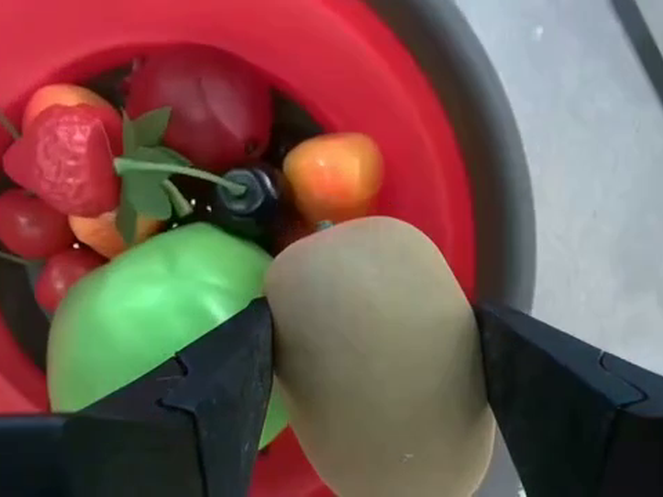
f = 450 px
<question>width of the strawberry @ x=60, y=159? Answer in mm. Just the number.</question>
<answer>29</answer>
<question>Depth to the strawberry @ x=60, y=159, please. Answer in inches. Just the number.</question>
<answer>4.7</answer>
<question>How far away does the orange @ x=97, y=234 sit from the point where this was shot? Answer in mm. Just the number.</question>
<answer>142</answer>
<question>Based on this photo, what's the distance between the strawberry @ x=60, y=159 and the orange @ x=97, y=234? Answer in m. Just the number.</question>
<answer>0.031</answer>
